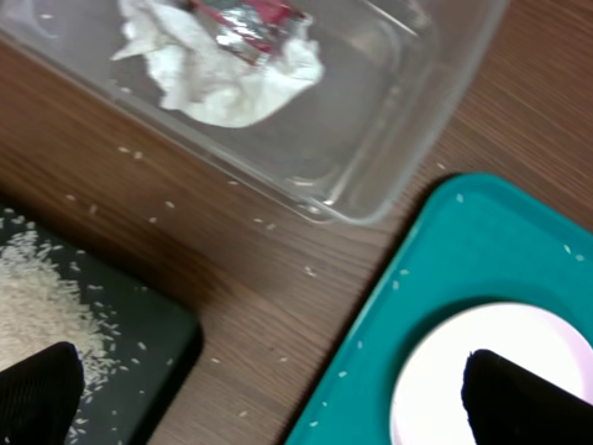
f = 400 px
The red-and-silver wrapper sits 23.7 cm from the gripper's fingertips.
